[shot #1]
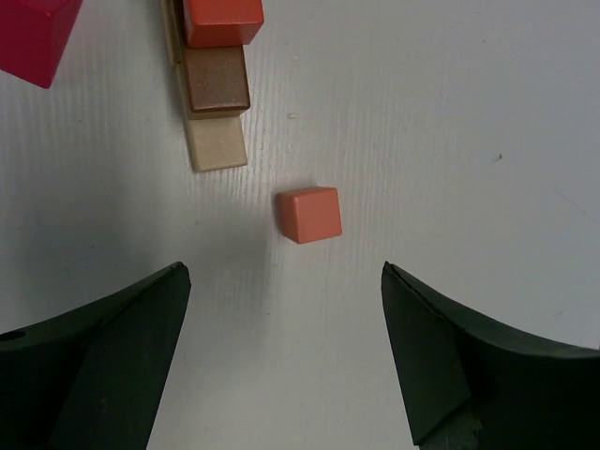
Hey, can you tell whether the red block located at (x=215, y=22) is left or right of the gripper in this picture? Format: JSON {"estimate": "left"}
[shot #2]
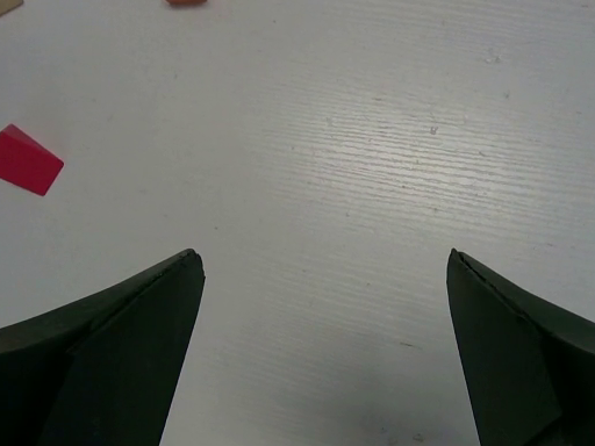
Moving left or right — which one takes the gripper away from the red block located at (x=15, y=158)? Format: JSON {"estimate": "right"}
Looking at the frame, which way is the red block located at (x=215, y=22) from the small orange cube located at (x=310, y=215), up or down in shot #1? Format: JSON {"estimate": "up"}
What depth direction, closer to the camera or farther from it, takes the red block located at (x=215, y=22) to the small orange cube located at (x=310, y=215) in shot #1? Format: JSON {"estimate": "farther"}
